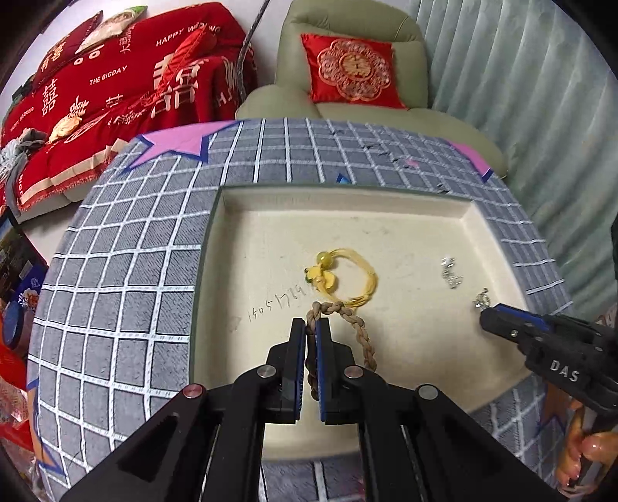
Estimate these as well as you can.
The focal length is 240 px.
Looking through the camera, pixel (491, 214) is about 0.295 m away.
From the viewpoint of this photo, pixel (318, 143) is 0.326 m away.
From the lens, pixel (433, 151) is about 0.377 m away.
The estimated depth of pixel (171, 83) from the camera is 0.506 m.
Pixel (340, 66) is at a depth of 0.700 m.
